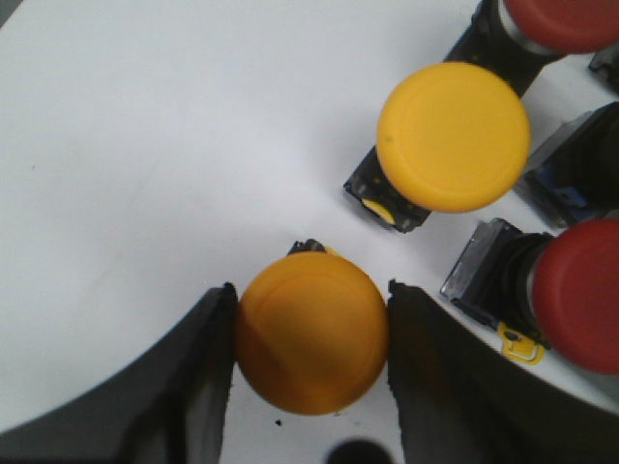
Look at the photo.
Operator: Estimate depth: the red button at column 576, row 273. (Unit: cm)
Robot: ~12 cm
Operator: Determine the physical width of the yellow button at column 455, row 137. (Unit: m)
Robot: ~0.04 m
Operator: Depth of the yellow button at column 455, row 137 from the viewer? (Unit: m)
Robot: ~0.12 m
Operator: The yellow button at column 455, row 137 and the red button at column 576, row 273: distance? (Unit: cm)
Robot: ~4 cm
